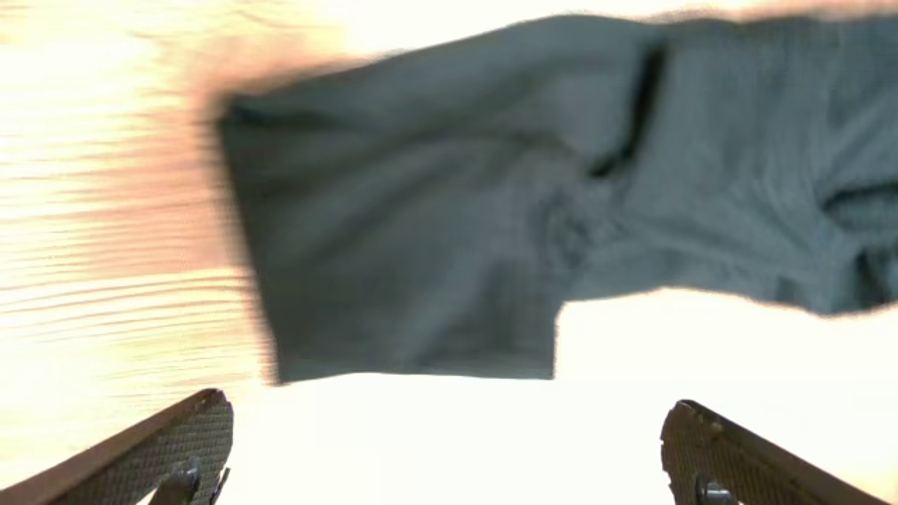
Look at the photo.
Along the approach direction, how far is the black fabric seen at (556, 160) past the fingertips? Use cm. Leave out the unit.
Answer: 19.2
Tell me whether the black fabric seen at (556, 160) is left or right of the end effector.
Answer: right
Looking at the wrist camera feed, what's the up/down separation between the black fabric seen at (556, 160) and the gripper's pointing line? Use cm. Leave out the unit. Count down as positive.
Answer: -0.4
